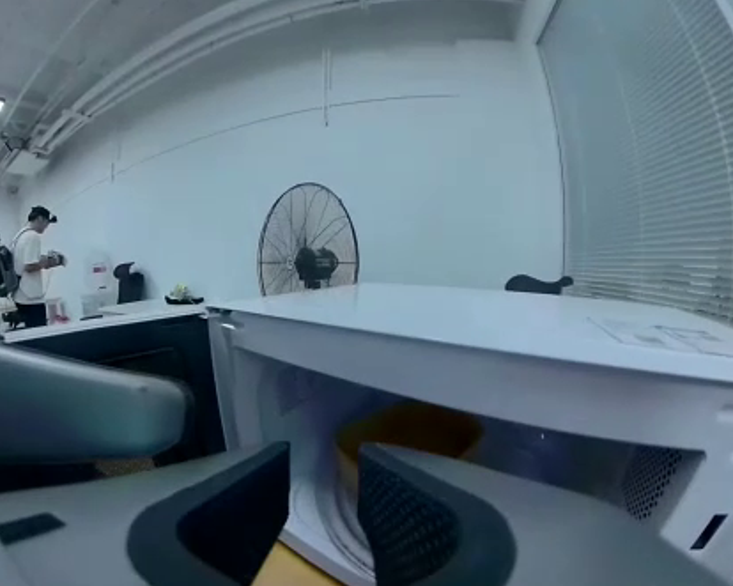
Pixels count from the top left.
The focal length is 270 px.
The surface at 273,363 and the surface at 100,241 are 334.4 cm apart.
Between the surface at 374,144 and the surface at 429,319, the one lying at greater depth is the surface at 374,144.
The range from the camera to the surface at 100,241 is 202.5 cm.
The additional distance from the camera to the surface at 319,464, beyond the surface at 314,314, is 11.0 cm.
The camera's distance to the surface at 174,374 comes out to 15.7 cm.
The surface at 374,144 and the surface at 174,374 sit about 178.1 cm from each other.
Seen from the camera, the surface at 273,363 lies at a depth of 22.3 cm.
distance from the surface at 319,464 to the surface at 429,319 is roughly 23.5 cm
